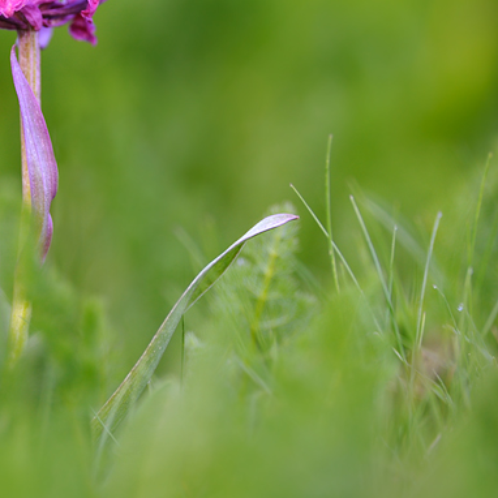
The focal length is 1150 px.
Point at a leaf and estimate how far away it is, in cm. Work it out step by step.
Pixel: (170, 327)
Endpoints: (94, 432), (279, 213)
Size in pixels = √((279 - 94)² + (432 - 213)²) = 287 px
Real size ≈ 6.5 cm
Distance from the camera = focal length · real size / size in pixels = 1150 · 6.5 / 287 = 26.0 cm
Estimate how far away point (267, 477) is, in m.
0.197
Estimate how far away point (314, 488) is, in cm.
19.8
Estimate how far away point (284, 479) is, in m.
0.196
